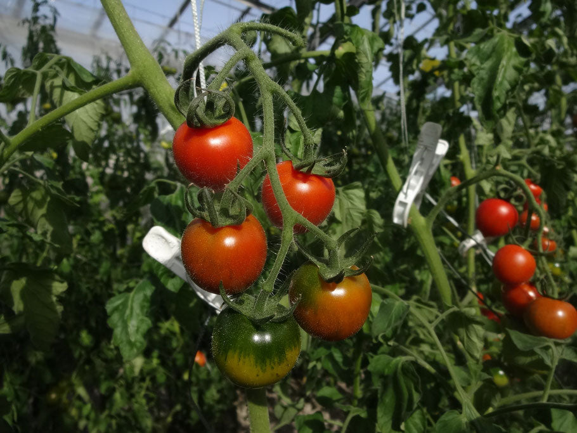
Determine the physical width of the dark green striped tomato at x=254, y=348. Use cm.
Answer:
Looks like 3.4 cm.
Let's figure out how wide the plastic trellis clip at x=420, y=171 is. Use cm.
Answer:
About 1.3 cm.
Please work out how wide the red tomato at x=224, y=254 is. Use cm.
Answer:
About 3.3 cm.
From where this photo was taken, how far away is the red tomato at x=224, y=254, in cm?
Answer:
Close to 25.0 cm.
Which is the far one, the dark green striped tomato at x=254, y=348 or the green leaf at x=69, y=90?
Answer:
The green leaf is further away.
